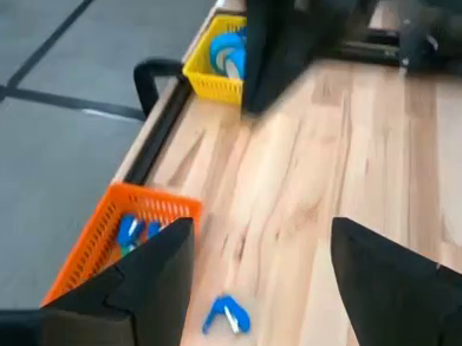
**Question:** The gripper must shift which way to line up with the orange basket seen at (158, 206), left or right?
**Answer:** left

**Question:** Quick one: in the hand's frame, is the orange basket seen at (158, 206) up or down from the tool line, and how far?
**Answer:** down 134 millimetres

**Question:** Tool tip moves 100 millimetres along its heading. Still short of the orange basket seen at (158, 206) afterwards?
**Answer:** yes

